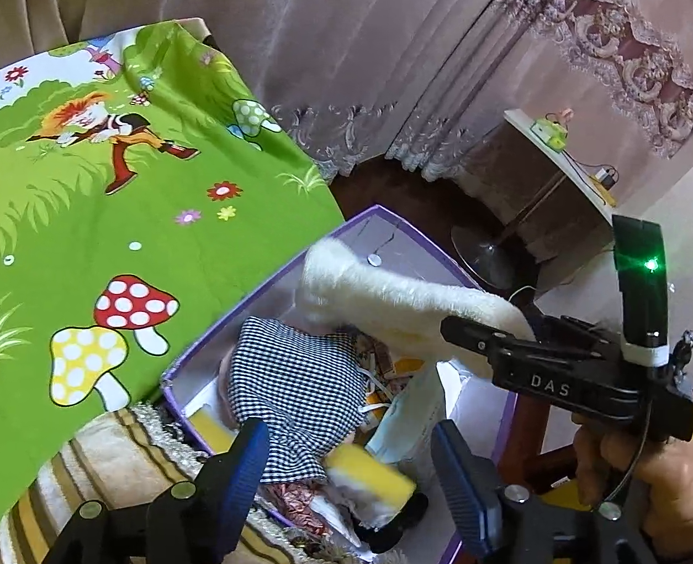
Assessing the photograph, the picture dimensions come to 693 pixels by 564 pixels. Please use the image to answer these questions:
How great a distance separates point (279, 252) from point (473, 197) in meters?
1.771

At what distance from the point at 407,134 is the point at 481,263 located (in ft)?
2.438

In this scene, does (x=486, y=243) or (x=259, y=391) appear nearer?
(x=259, y=391)

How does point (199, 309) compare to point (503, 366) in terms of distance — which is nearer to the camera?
point (503, 366)

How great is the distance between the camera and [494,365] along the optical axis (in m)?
0.157

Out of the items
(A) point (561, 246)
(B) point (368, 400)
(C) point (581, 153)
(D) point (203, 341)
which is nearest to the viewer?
(D) point (203, 341)

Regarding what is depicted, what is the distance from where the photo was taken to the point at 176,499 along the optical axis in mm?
62

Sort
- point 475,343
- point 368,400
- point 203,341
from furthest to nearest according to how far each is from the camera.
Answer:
point 368,400 → point 203,341 → point 475,343

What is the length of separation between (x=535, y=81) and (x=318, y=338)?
5.501 feet

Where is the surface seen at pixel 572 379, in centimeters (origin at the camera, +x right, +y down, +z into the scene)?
(10.2, 4.0, 12.4)

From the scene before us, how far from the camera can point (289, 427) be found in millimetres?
219

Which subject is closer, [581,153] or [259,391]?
[259,391]

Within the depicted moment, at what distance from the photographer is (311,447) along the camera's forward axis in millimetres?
214

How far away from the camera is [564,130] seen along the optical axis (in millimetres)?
993

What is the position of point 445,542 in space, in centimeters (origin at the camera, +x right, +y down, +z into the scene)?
(7.8, 19.6, 19.7)

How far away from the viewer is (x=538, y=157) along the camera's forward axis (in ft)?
4.732

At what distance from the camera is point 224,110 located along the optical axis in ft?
1.190

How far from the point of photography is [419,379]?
0.274 meters

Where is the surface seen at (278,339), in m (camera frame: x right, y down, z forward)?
(-0.054, 0.045, 0.262)

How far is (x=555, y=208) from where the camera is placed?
152.3 cm

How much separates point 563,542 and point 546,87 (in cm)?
179.6

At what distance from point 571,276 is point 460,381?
1.240 metres

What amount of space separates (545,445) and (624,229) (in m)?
1.226
